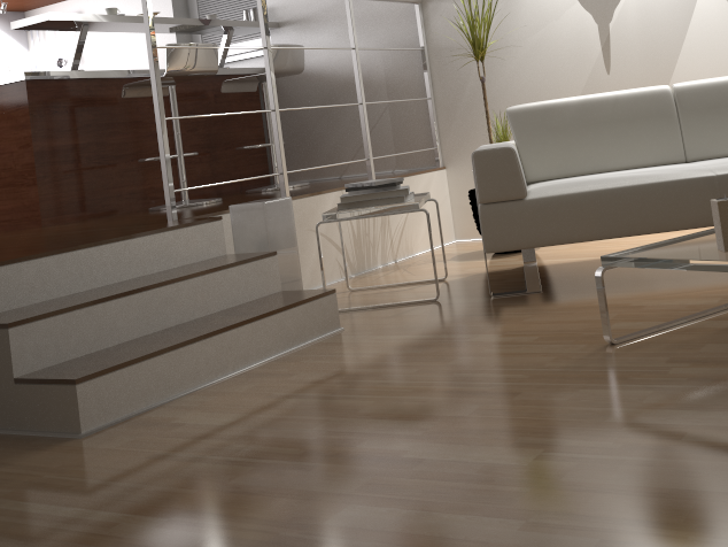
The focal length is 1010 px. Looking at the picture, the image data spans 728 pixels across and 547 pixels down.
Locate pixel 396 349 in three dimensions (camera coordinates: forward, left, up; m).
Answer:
(3.30, -0.11, -0.23)

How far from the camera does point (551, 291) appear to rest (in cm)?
395

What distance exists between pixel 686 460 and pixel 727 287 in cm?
172

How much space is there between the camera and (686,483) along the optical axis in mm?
1860

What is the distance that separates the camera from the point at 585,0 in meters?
5.34

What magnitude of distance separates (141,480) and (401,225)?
3377 mm

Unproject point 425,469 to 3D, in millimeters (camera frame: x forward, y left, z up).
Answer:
(2136, -125, -385)

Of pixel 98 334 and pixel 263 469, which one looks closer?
pixel 263 469

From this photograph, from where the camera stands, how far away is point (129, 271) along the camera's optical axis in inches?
141

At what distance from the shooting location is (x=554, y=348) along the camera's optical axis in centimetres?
300

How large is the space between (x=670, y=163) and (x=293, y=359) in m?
1.92

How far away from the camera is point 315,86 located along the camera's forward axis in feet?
21.1

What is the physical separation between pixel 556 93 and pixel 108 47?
358 cm

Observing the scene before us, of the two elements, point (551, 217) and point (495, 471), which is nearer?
point (495, 471)

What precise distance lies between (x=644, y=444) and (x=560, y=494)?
29cm

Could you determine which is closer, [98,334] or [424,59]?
[98,334]

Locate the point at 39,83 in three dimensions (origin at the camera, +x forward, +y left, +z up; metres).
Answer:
(5.13, 1.67, 0.97)

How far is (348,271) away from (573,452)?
3088 millimetres

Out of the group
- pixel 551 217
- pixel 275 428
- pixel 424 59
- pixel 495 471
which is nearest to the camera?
pixel 495 471

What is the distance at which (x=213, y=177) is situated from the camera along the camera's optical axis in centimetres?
620

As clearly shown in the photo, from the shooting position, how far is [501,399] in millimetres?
2560

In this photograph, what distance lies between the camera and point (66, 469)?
2.51 metres

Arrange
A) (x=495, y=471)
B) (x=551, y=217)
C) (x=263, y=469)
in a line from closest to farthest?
1. (x=495, y=471)
2. (x=263, y=469)
3. (x=551, y=217)
